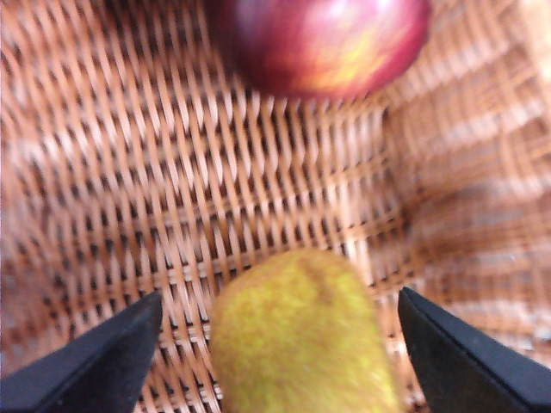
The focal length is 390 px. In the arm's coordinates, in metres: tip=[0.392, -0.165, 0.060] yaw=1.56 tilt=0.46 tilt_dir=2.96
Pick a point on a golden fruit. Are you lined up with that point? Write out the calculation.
Golden fruit: pixel (301, 335)
Where the gripper would land: (285, 300)
Error right in the picture ≈ 0.002 m
Error up in the picture ≈ -0.005 m
Picture right, in the arm's axes = (cos(yaw), sin(yaw)) = (cos(1.56), sin(1.56)) = (0.011, 1.000)
Picture up, in the arm's axes = (-sin(yaw), cos(yaw)) = (-1.000, 0.011)
Move = error right × picture right + error up × picture up = 0.002 × (0.011, 1.000) + (-0.005) × (-1.000, 0.011) = (0.005, 0.002) m
Goal = tip + move = (0.392, -0.165) + (0.005, 0.002) = (0.397, -0.163) m
Distance to move = √(0.005² + 0.002²) = 0.005 m
Lined up (within 0.02 m)? 0.005 < 0.02, so yes
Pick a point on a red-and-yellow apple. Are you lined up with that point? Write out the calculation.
Red-and-yellow apple: pixel (318, 39)
Where the gripper would land: (285, 300)
Error right in the picture ≈ 0.007 m
Error up in the picture ≈ 0.071 m
Picture right, in the arm's axes = (cos(yaw), sin(yaw)) = (cos(1.56), sin(1.56)) = (0.011, 1.000)
Picture up, in the arm's axes = (-sin(yaw), cos(yaw)) = (-1.000, 0.011)
Move = error right × picture right + error up × picture up = 0.007 × (0.011, 1.000) + 0.071 × (-1.000, 0.011) = (-0.071, 0.008) m
Goal = tip + move = (0.392, -0.165) + (-0.071, 0.008) = (0.321, -0.157) m
Distance to move = √((-0.071)² + 0.008²) = 0.071 m
Lined up (within 0.02 m)? 0.071 ≥ 0.02, so no
